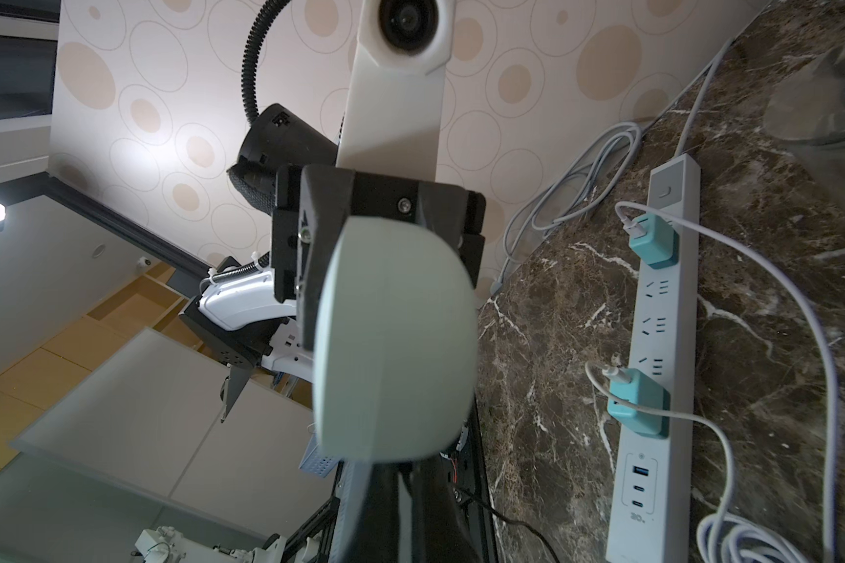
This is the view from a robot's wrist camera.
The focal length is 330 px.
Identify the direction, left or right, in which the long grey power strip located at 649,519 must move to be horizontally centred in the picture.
left
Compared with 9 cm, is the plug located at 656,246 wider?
no
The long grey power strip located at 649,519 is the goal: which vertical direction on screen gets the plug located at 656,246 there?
down
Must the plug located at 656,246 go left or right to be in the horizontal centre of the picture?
left
